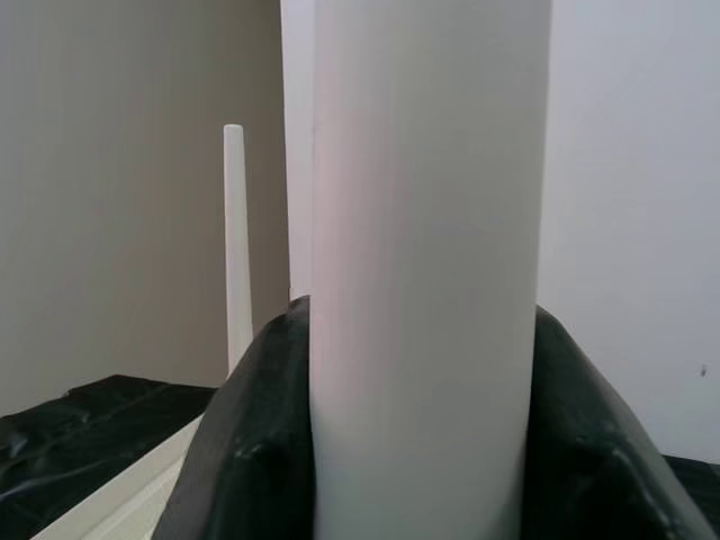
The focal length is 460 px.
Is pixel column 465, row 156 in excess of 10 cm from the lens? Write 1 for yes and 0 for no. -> 0
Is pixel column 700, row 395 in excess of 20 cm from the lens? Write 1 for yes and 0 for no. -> 1
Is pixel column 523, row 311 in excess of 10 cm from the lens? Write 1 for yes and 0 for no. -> 0
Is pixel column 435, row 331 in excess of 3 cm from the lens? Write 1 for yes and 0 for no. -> 1
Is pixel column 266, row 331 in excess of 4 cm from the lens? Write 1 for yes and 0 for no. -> 1
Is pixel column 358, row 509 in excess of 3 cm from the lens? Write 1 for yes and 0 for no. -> 1
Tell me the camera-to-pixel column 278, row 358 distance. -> approximately 6.3 cm
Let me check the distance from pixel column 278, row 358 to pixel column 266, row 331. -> approximately 0.7 cm
